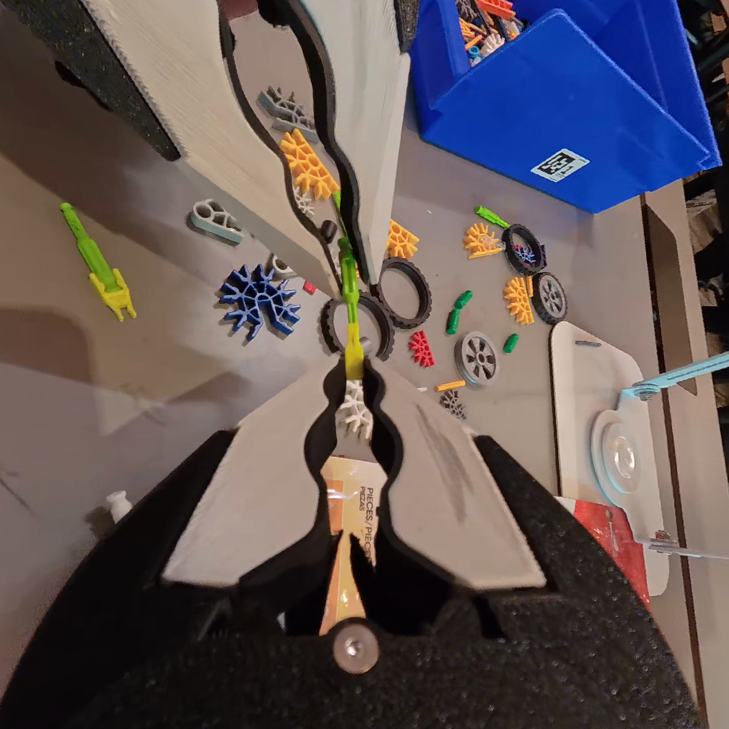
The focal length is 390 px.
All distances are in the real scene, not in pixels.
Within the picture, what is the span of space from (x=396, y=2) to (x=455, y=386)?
189 mm

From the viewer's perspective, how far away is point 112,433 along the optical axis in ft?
0.467

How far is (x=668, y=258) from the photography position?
1.867ft

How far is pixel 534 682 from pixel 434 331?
0.728ft

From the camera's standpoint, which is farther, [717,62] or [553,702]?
[717,62]

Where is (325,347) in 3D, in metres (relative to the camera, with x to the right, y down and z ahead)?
(-0.021, -0.007, 0.207)

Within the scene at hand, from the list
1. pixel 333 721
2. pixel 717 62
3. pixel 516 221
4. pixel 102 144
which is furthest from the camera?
pixel 717 62

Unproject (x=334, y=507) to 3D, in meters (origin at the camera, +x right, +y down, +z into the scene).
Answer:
(-0.014, 0.065, 0.169)

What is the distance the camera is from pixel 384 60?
0.105m

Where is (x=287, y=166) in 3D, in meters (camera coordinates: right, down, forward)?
(-0.021, -0.052, 0.110)

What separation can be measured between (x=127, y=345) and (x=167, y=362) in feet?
0.050

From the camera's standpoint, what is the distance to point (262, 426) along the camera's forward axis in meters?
0.096

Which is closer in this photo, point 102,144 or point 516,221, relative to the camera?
point 102,144

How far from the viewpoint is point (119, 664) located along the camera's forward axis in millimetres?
49

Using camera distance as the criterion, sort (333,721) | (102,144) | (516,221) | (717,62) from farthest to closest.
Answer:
(717,62)
(516,221)
(102,144)
(333,721)

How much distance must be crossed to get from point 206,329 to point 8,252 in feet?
0.228

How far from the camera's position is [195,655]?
0.047 meters

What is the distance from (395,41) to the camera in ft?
0.340

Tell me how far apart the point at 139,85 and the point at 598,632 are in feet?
0.449

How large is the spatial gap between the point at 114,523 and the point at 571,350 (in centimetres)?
34.9

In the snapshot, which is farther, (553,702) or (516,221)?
(516,221)

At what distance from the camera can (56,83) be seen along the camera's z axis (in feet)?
0.547

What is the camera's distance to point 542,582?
2.41 inches
